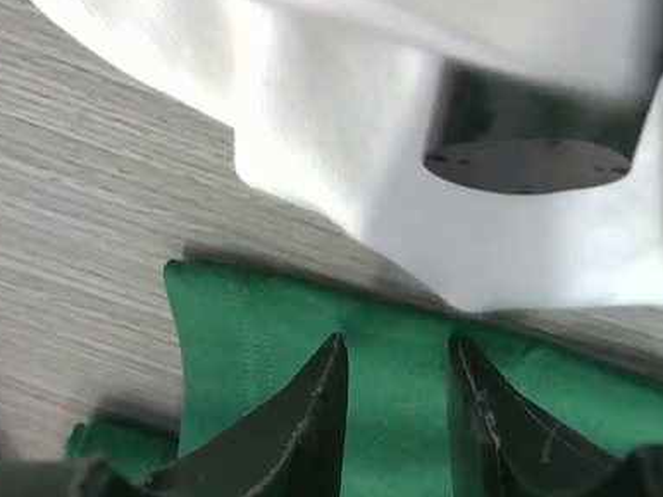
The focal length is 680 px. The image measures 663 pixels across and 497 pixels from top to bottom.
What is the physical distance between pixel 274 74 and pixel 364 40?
1.2cm

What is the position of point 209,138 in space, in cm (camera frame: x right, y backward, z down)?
(-2.4, -13.9, -2.2)

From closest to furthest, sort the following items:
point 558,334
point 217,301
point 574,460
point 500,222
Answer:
1. point 574,460
2. point 500,222
3. point 558,334
4. point 217,301

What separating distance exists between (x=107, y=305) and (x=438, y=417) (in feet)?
0.284

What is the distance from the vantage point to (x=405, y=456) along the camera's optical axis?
16.6cm

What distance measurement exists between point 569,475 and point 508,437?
0.054 ft

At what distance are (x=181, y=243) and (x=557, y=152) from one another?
0.297 feet

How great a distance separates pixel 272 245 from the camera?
14.9cm

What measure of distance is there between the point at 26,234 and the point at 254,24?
0.108m

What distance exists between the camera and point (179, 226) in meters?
0.154

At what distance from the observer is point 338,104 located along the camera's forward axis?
89 mm

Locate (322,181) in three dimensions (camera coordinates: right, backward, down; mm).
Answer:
(-1, -96, -9)

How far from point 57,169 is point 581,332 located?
118 mm

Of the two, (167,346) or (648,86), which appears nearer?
(648,86)

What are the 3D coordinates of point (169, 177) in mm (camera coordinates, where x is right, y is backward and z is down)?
(-33, -147, -15)

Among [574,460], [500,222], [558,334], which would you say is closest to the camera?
[574,460]

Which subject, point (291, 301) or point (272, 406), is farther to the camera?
point (291, 301)

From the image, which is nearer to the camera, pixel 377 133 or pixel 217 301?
pixel 377 133

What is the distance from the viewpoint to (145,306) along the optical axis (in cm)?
17.2

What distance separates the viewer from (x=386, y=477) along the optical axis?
0.558ft

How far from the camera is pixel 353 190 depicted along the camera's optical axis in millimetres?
96

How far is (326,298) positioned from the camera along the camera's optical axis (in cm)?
15.1

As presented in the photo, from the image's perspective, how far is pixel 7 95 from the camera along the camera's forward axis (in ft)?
0.487
